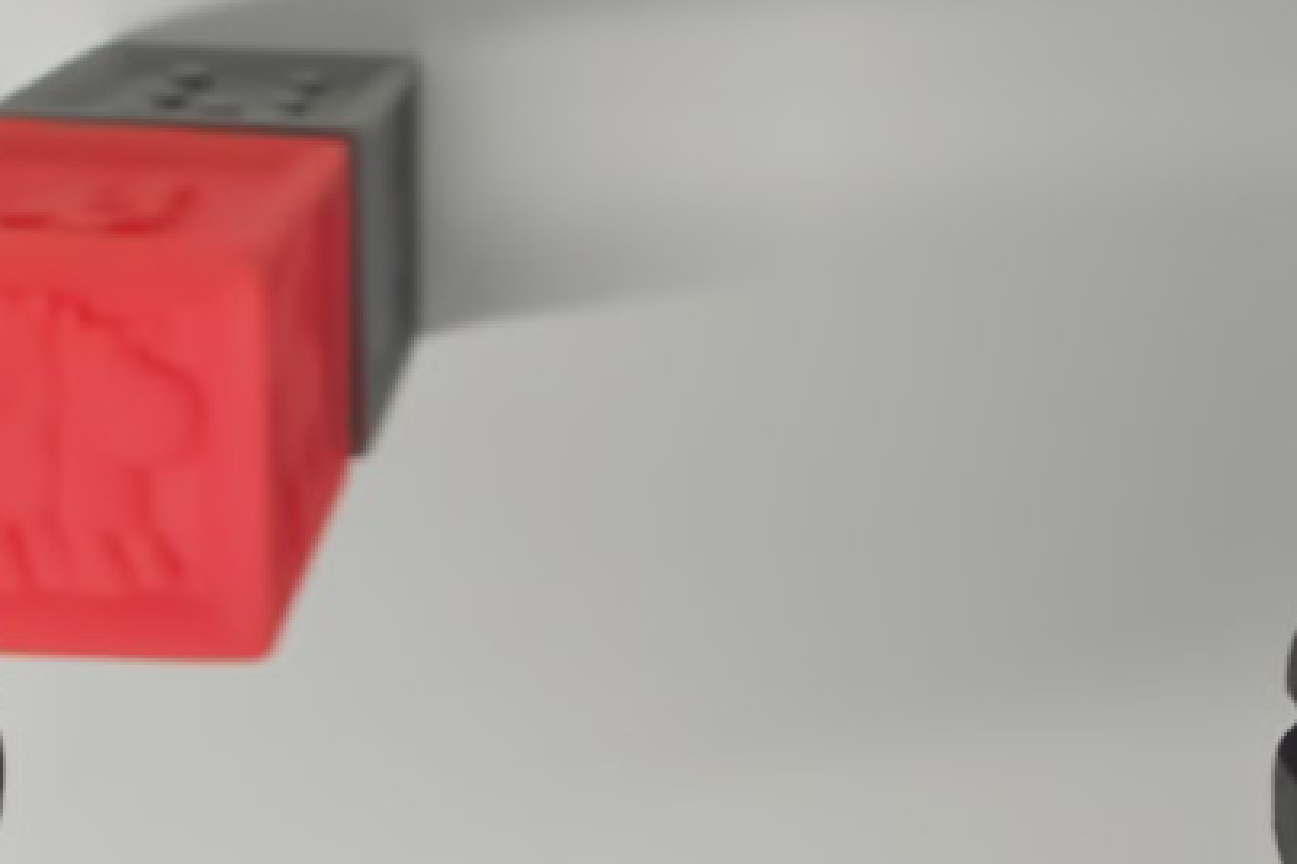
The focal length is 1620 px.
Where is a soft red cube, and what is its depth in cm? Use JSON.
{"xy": [78, 329], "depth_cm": 19.1}
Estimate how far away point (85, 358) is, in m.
0.192
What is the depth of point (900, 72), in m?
0.285
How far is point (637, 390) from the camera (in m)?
0.303
